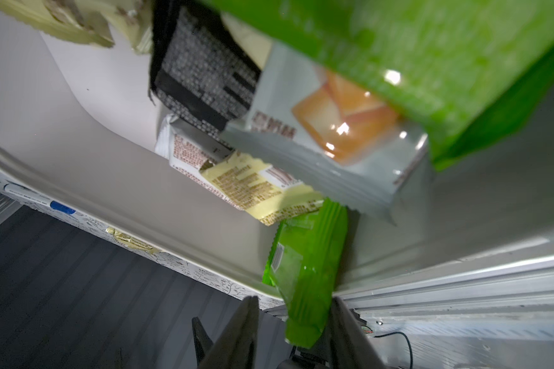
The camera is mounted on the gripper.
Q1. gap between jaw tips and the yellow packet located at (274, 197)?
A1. 47 mm.

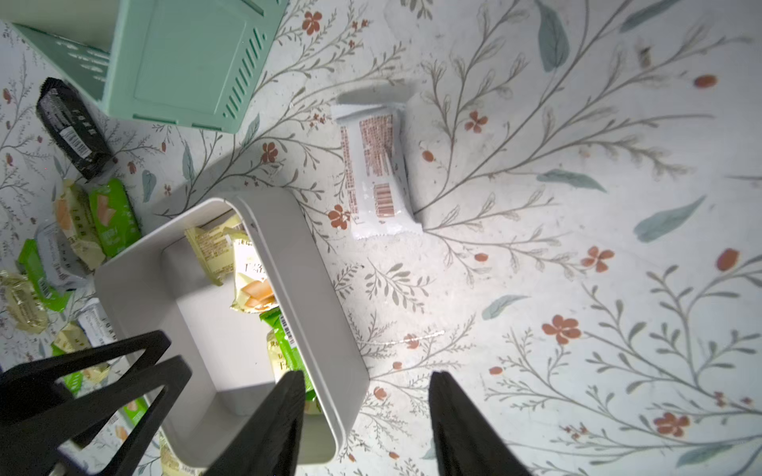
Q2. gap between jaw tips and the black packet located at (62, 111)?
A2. 385 mm.

